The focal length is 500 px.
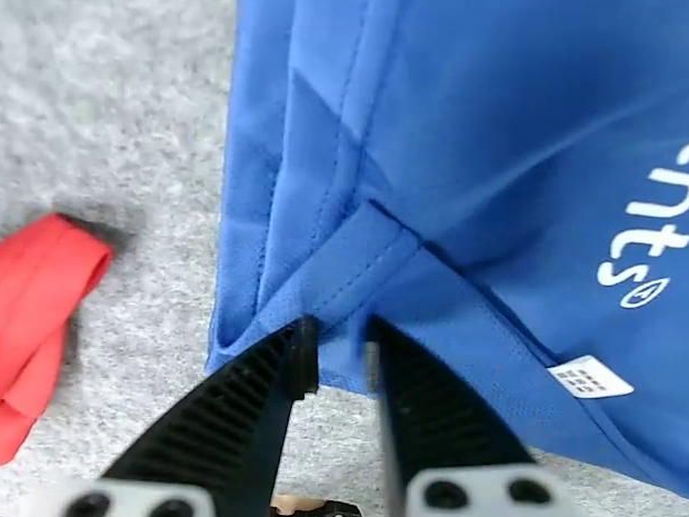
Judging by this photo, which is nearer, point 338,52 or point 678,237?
point 338,52

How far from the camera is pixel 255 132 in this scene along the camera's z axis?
0.372 ft

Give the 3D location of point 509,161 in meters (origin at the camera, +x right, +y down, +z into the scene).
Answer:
(0.036, -0.021, 0.112)

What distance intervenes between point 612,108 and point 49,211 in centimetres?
13.4

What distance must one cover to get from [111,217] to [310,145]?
5.8 centimetres

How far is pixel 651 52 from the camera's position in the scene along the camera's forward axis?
0.320 feet

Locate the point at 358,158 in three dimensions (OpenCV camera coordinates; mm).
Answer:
(3, -23, 116)

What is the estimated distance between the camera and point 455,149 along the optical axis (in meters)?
0.11

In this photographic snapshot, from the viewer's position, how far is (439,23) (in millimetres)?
95

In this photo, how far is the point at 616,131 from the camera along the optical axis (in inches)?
4.26

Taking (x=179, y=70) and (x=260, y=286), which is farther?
(x=260, y=286)

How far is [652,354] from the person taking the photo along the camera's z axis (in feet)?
0.52

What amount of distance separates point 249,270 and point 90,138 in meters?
0.05

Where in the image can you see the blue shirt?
(493,157)

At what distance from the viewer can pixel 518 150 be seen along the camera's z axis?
109 mm

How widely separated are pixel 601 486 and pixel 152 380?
0.19 m

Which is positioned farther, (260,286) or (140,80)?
(260,286)

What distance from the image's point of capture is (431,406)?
0.316ft
